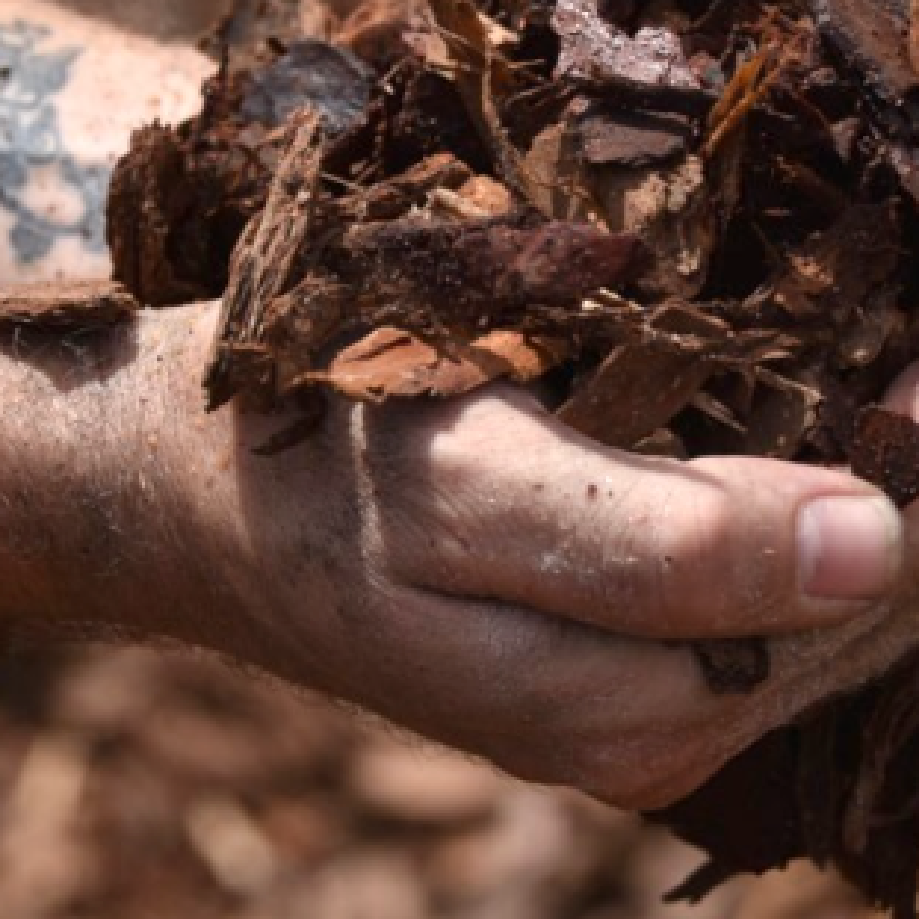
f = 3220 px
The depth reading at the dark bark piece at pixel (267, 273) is 18.0 inches.
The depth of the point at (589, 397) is 18.1 inches.
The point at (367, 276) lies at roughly 18.1 inches from the camera.
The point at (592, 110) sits 18.9 inches from the camera.
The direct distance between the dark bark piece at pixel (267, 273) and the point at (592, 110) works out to 2.2 inches.
